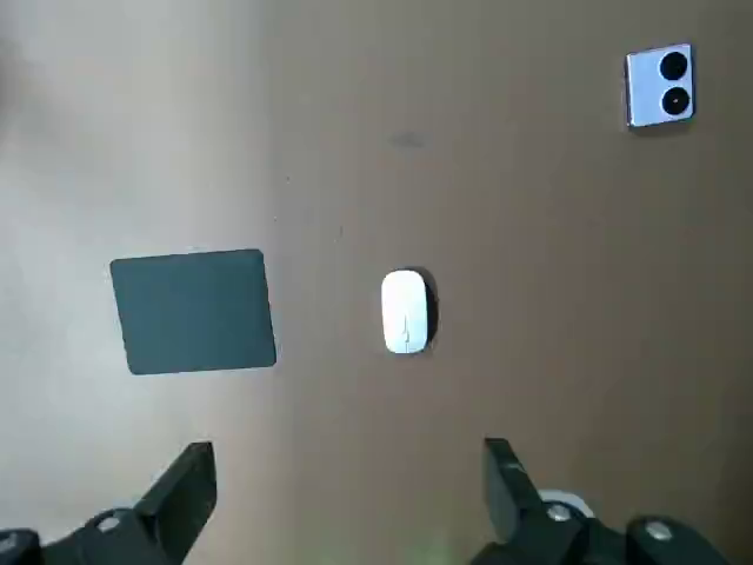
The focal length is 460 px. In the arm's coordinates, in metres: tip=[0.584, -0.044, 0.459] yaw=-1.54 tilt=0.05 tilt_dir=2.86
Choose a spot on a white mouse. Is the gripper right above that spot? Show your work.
White mouse: at (404, 287)
Where the gripper would land: (378, 268)
Offset right in the picture ≈ 0.033 m
Offset up in the picture ≈ -0.023 m
Picture right, in the arm's axes = (cos(yaw), sin(yaw)) = (cos(-1.54), sin(-1.54)) = (0.031, -1.000)
Picture up, in the arm's axes = (-sin(yaw), cos(yaw)) = (1.000, 0.031)
Move = offset right × picture right + offset up × picture up = 0.033 × (0.031, -1.000) + (-0.023) × (1.000, 0.031) = (-0.022, -0.034) m
New position = tip + move = (0.584, -0.044) + (-0.022, -0.034) = (0.562, -0.078) m
Length of the move = √((-0.022)² + (-0.034)²) = 0.040 m
Lined up (within 0.02 m)? 0.040 ≥ 0.02, so no
